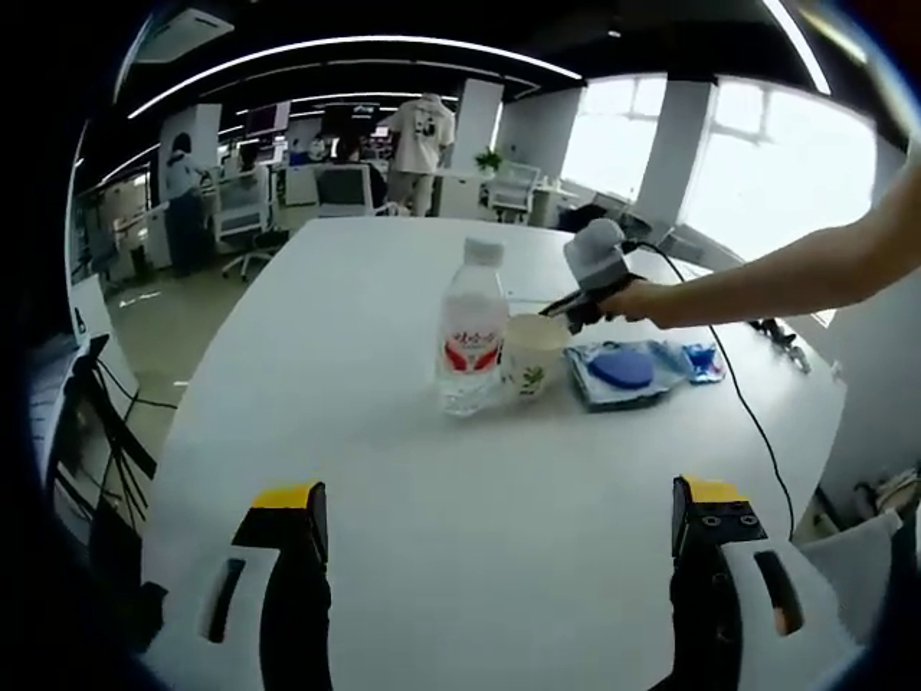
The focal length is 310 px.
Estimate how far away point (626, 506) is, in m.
0.245
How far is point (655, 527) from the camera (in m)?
0.226
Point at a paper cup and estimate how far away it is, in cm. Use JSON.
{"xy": [536, 339], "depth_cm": 31.2}
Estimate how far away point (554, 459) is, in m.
0.281
